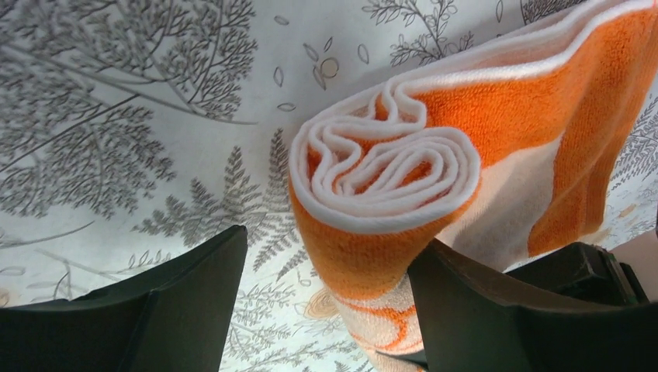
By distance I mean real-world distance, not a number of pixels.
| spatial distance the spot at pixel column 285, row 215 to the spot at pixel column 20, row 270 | 4.1 in |
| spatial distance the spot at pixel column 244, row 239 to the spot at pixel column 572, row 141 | 7.0 in |
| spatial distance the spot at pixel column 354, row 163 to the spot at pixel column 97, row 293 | 3.2 in |
